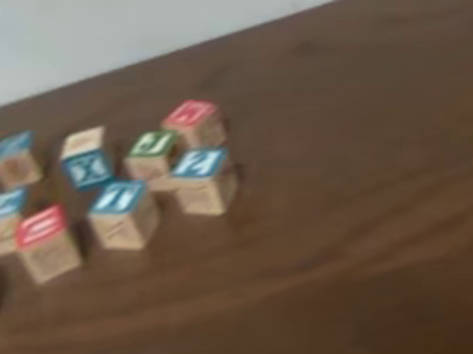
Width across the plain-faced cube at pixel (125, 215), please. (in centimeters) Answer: 4 cm
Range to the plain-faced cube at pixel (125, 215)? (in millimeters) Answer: 371 mm
